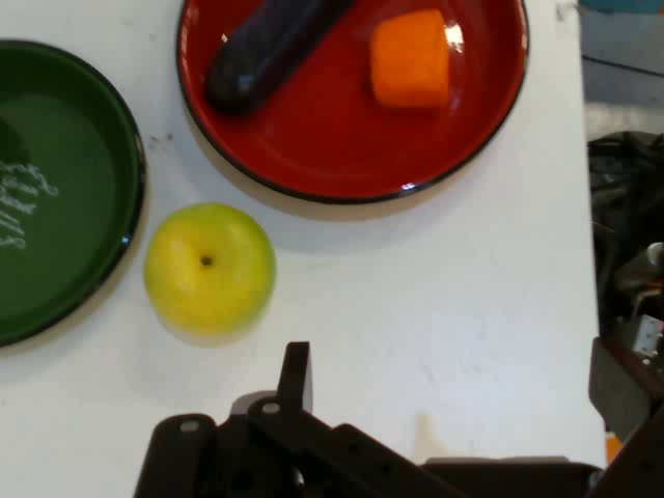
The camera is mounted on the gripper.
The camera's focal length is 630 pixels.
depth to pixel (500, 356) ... 41.3 cm.
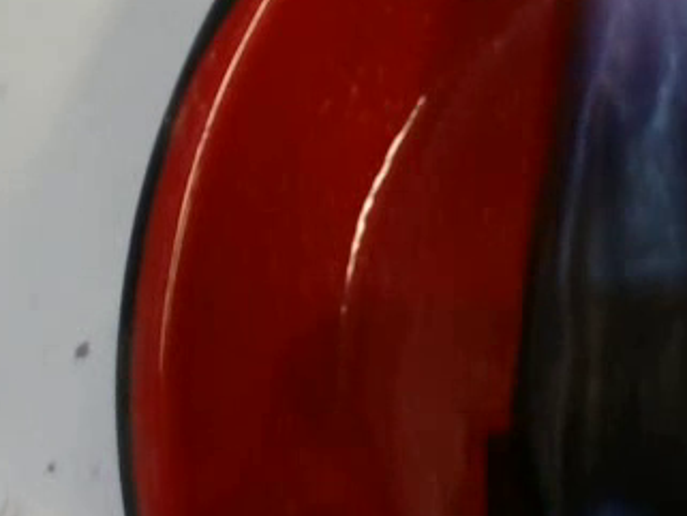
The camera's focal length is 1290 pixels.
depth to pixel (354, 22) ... 21.0 cm.
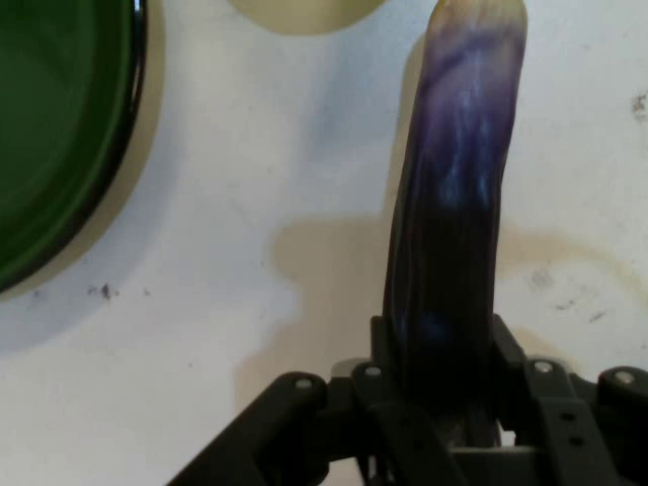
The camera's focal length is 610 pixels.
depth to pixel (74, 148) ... 23.9 cm.
